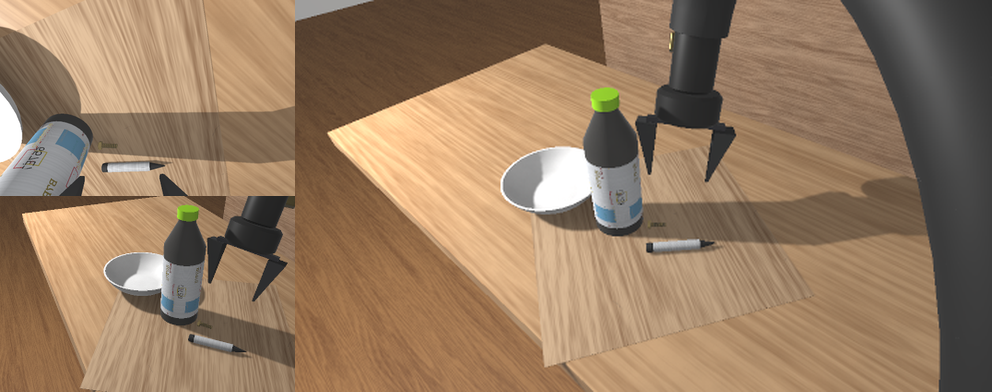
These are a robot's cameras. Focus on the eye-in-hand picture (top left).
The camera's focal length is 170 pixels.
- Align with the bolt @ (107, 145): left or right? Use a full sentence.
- Relative to the gripper, the bolt @ (107, 145) is on the left.
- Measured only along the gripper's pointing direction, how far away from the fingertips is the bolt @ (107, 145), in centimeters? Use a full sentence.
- The along-axis distance from the fingertips to the bolt @ (107, 145) works out to 6.5 cm.
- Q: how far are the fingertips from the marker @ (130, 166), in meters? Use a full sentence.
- Right now, the marker @ (130, 166) is 0.078 m from the gripper tips.
